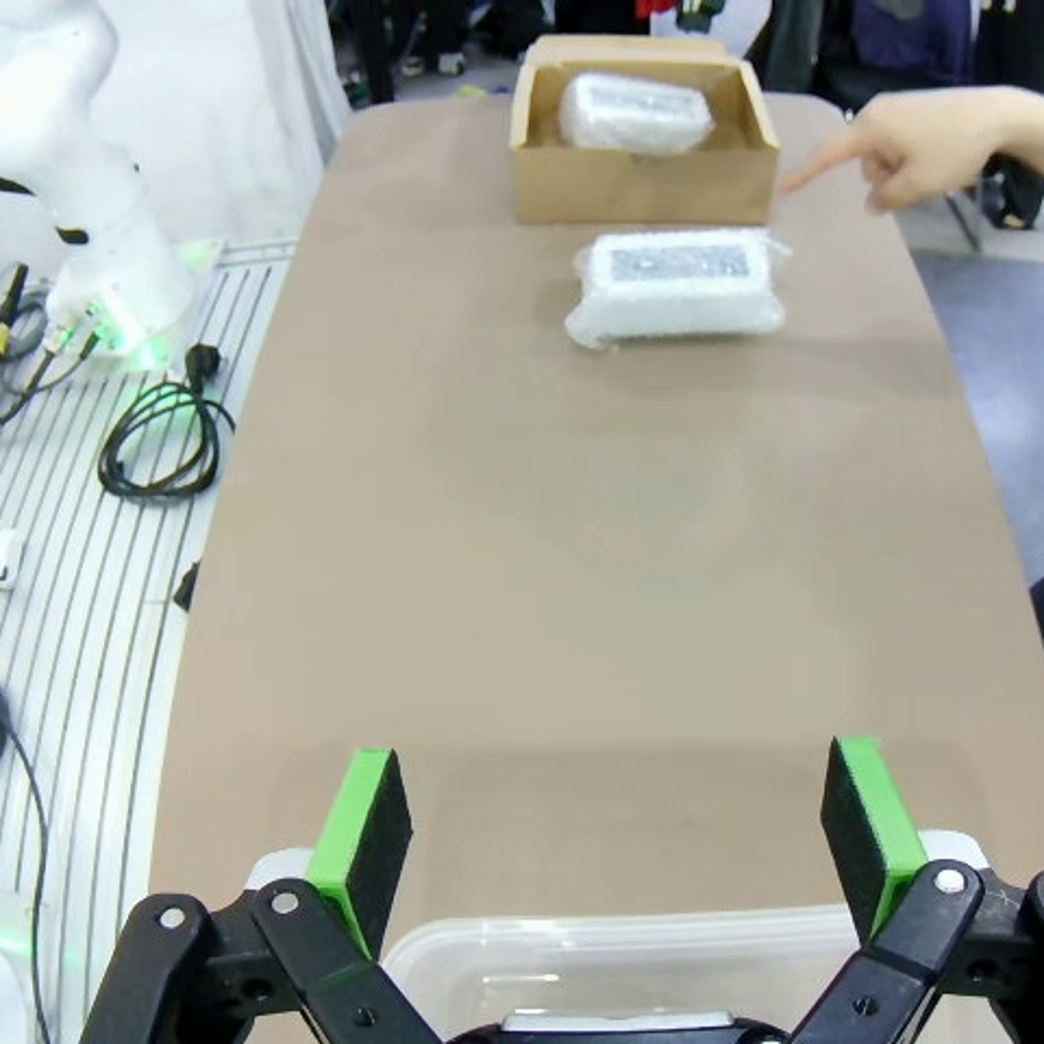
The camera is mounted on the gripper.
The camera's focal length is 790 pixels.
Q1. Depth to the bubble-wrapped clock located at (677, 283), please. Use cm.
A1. 58.9 cm.

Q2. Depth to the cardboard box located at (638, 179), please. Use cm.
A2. 66.8 cm.

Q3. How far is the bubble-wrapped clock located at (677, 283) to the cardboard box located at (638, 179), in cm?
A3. 15.4 cm.

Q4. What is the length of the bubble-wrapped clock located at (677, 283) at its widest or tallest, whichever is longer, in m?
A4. 0.151 m.

